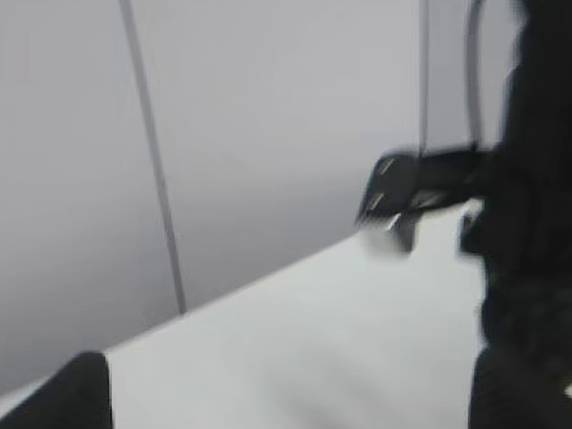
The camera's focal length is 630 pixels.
The spot at (370, 85) is more remote from the camera than the spot at (113, 152) by twenty-one centimetres.
The spot at (207, 177) is more remote from the camera than the spot at (238, 324) by twelve centimetres.
In the real scene, the spot at (370, 85) and the spot at (288, 7) are separated by eighteen centimetres, point to point.
The straight-line distance between the spot at (113, 152) and the spot at (166, 94) is nine centimetres.
The camera is separated from the spot at (166, 94) by seventy centimetres.
The distance from the camera to the spot at (59, 276) is sixty-nine centimetres.
